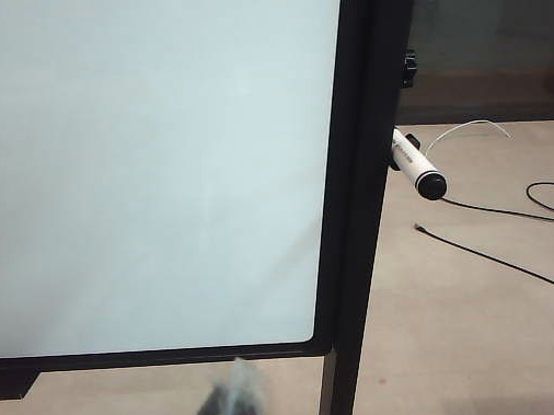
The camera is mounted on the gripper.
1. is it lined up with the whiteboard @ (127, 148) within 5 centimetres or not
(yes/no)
No.
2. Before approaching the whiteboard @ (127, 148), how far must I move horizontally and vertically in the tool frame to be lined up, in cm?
Left 8.5 centimetres, down 5.0 centimetres.
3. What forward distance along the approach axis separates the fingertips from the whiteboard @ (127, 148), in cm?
21.1 centimetres.
